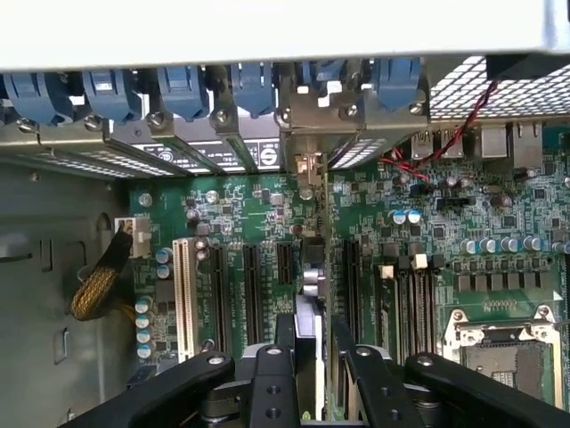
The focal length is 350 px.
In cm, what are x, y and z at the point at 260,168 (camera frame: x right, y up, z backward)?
(-1.5, 3.1, -21.6)

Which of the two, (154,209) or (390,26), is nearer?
(390,26)

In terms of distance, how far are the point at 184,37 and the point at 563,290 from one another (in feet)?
0.86

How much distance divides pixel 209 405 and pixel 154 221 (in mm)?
146

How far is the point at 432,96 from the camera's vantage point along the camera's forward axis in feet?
0.48

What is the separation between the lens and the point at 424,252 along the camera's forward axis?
0.22 m

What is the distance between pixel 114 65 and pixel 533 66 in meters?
0.09

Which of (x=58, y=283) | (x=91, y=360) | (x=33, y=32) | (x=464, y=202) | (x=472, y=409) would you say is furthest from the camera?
(x=464, y=202)

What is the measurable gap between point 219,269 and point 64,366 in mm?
90

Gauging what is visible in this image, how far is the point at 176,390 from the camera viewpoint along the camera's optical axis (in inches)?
3.40

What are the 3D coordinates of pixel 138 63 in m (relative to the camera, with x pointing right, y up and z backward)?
(-0.028, 0.030, -0.068)

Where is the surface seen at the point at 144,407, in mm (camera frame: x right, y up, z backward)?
(-32, -43, -79)

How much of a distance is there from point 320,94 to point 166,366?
187 millimetres

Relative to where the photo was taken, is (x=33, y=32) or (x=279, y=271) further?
(x=279, y=271)

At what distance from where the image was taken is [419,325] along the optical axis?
0.22 m

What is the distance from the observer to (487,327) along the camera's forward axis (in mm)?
218

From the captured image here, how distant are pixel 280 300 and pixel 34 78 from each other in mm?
167

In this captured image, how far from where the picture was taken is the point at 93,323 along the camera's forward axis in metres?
0.18

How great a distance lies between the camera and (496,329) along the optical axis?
0.22 m

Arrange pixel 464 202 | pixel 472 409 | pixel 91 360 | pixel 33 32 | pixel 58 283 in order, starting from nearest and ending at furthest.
1. pixel 33 32
2. pixel 472 409
3. pixel 58 283
4. pixel 91 360
5. pixel 464 202

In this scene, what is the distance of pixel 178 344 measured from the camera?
8.11 inches

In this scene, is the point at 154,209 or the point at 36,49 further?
the point at 154,209

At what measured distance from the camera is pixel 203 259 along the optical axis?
0.21 meters
